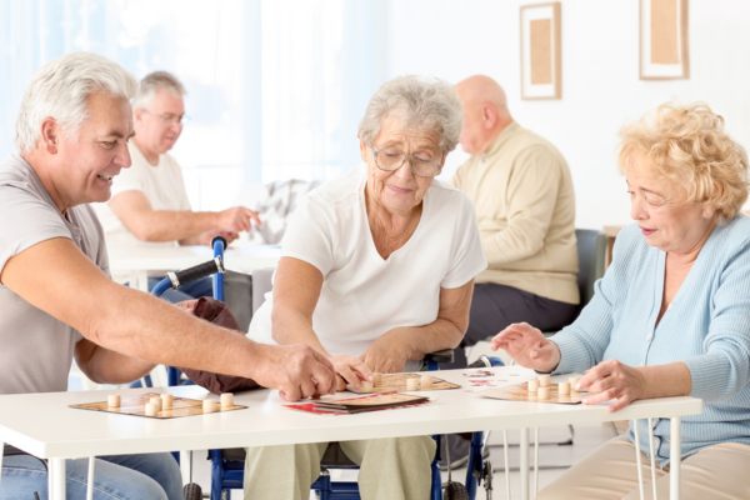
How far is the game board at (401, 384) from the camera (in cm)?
319.1
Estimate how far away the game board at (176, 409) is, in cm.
301.4
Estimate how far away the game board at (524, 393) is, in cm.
309.0
